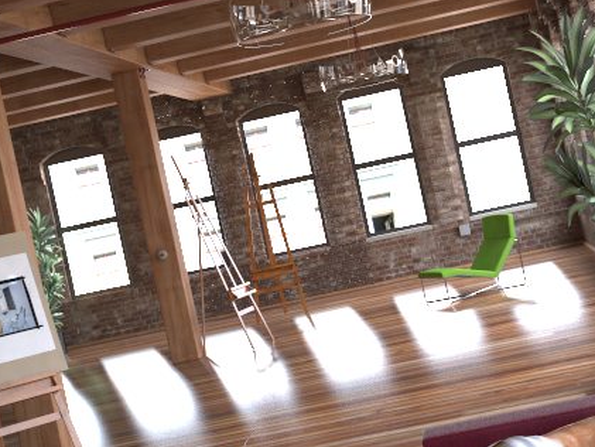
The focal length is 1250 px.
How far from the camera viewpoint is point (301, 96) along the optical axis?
17660 mm

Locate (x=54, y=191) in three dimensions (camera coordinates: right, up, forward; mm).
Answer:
(-3540, 469, 18438)

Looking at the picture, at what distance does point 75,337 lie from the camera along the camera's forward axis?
18306 millimetres

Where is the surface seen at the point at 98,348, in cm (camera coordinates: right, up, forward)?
(-271, -170, 1728)

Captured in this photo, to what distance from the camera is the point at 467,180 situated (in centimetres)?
1761

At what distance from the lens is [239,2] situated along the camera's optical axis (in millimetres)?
6840

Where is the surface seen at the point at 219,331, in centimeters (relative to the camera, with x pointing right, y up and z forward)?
(-97, -135, 1581)

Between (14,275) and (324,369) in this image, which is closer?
(14,275)

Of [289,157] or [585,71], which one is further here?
[289,157]

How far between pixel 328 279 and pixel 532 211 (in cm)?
302

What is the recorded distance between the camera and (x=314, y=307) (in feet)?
53.5

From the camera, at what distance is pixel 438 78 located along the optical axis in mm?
17412

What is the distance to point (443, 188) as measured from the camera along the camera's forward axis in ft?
57.4

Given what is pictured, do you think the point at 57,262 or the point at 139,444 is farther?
the point at 57,262

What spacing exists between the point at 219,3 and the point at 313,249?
686 cm

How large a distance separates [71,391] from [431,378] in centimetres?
527

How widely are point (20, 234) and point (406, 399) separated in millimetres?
2704

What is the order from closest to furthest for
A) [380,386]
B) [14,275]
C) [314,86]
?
[14,275] < [380,386] < [314,86]

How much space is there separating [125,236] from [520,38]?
6.30m

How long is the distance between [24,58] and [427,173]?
25.9 ft

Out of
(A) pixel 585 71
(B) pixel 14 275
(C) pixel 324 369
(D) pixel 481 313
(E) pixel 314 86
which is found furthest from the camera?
(E) pixel 314 86

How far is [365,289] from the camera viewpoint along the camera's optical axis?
17512 millimetres

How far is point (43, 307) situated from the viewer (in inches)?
318
